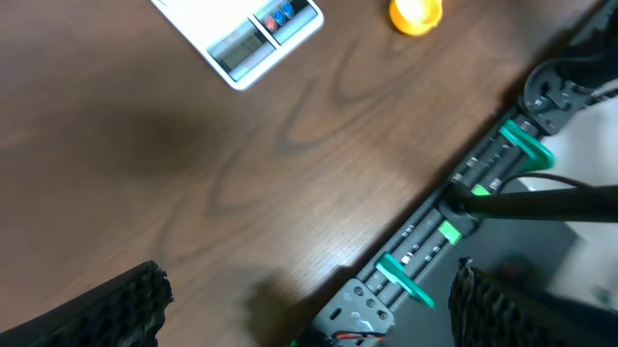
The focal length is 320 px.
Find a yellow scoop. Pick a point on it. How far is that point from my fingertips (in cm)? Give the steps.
Where the fingertips would meet: at (308, 284), depth ≈ 9.5 cm
Yellow scoop: at (417, 17), depth ≈ 40.9 cm
Forward = object depth - fingertip depth = 40.9 - 9.5 = 31.4 cm
Right of the fingertips ≈ 14.0 cm
Down from the fingertips ≈ -23.9 cm
Straight-line distance = √(forward² + right² + down²) = √(31.4² + 14.0² + (-23.9)²) = 41.9 cm
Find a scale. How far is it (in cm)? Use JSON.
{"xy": [243, 33], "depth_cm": 38.1}
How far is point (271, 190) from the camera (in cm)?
38.1
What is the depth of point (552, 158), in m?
0.38
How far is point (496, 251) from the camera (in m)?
0.39
